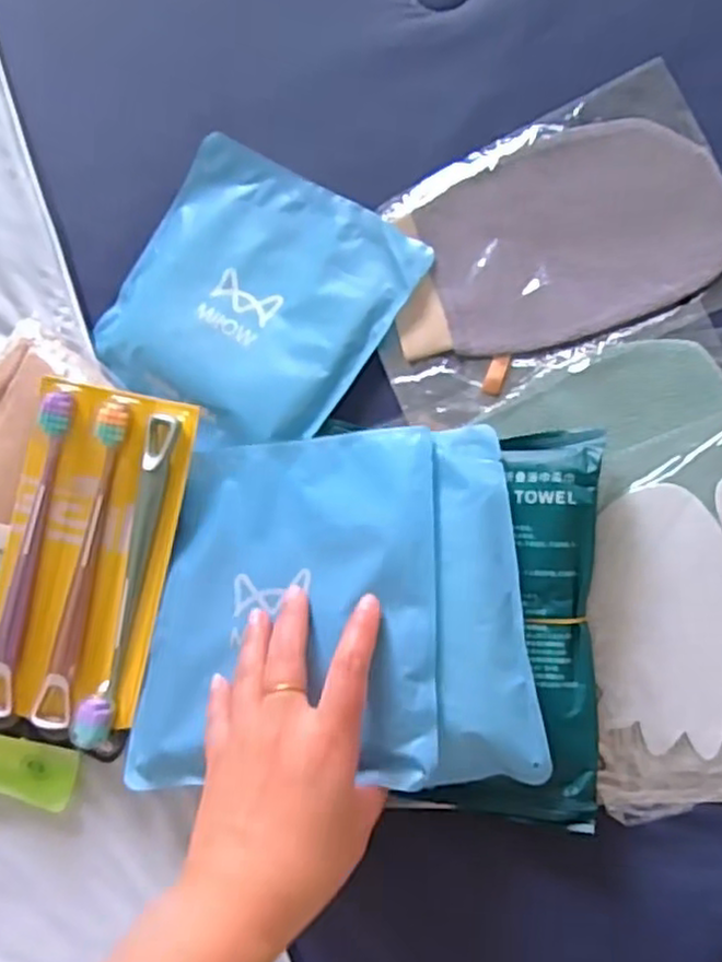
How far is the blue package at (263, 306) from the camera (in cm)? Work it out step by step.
Edge pixels: (368, 209), (234, 442)
Actual span ≈ 17.0 cm
Apparent span = sqrt((368 - 234)^2 + (442 - 209)^2) = 269 px
Focal length ≈ 750 px
Distance from the camera = focal length * actual span / apparent span = 750 * 17.0 / 269 = 47.4 cm
